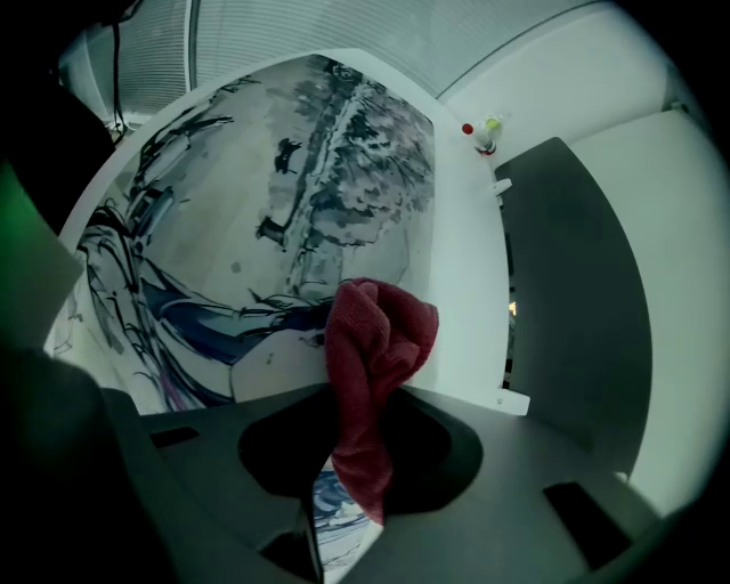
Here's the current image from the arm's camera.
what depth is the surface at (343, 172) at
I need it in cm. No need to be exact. 14
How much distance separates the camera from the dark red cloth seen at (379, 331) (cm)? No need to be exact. 9
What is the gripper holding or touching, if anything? A dark red cloth
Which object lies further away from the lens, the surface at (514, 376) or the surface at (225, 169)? surface at (514, 376)
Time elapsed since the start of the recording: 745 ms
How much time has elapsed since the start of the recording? 745 ms
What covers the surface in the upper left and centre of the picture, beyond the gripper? It is a printed or painted picture in grey, black and blue tones, resembling an ink painting.
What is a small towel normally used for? It is normally used for wiping or drying things.
